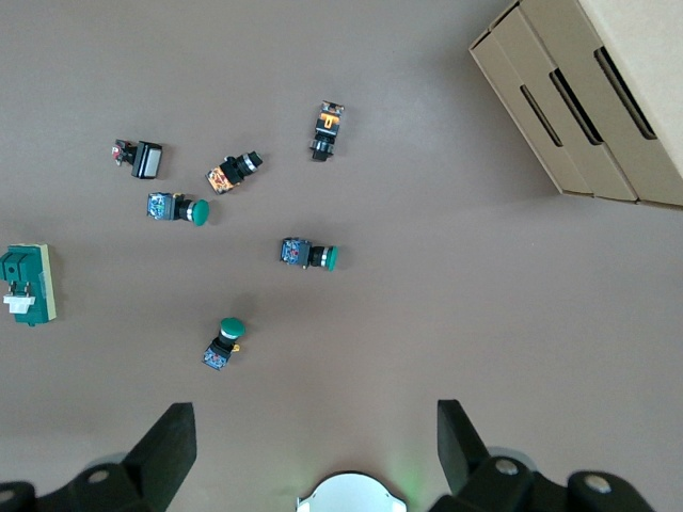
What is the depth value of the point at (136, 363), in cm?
66.7cm
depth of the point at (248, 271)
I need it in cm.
62.6cm
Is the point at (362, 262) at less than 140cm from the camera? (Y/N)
Y
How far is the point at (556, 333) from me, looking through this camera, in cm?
63.5cm
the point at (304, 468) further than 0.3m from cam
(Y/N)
Y
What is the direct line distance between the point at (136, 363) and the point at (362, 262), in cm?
40.4cm
